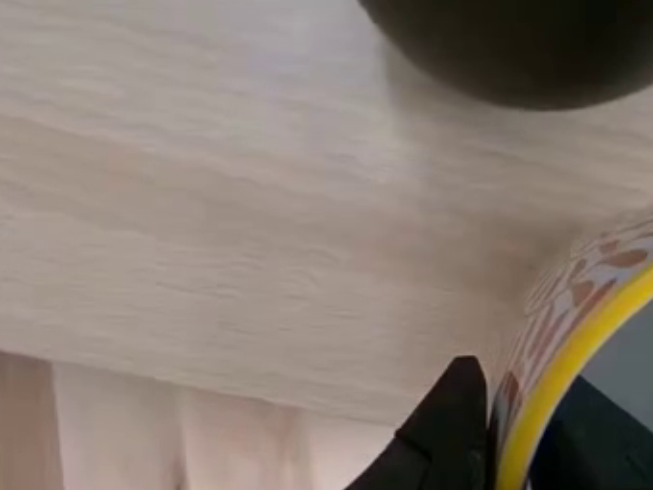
### What distance is the spot at pixel (194, 318) from the camera at? Reply in plain English.
In camera coordinates, the spot at pixel (194, 318) has a depth of 186mm.

### What's the straight distance from the spot at pixel (525, 118) over to the spot at pixel (488, 264)? Reply in plain English.
As the crow flies, the spot at pixel (525, 118) to the spot at pixel (488, 264) is 44mm.

### Find the depth of the spot at pixel (306, 316). Reply in plain English.
The spot at pixel (306, 316) lies at roughly 181mm from the camera.

### From where this photo was taken, how far away is the spot at pixel (62, 273)? Reply in plain English.
Relative to the camera, the spot at pixel (62, 273) sits at a depth of 194mm.

### Say the depth of the spot at pixel (417, 383). Reply in plain English.
Judging by eye, the spot at pixel (417, 383) is 174mm from the camera.

